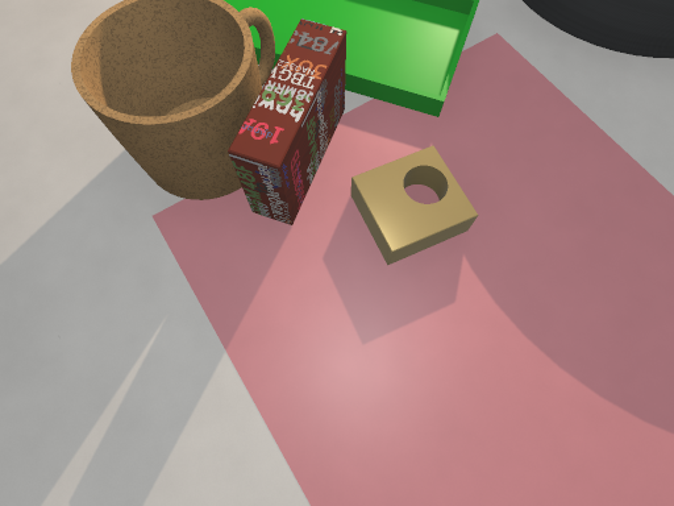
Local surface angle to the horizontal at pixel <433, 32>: 0°
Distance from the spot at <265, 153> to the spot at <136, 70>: 128 mm
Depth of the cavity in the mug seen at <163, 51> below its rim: 82 mm
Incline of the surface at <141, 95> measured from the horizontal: 87°
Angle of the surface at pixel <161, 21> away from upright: 1°
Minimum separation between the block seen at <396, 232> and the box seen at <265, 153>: 29 mm
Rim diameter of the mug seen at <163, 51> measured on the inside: 90 mm
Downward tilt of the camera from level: 68°
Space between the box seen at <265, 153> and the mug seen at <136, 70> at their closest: 5 mm
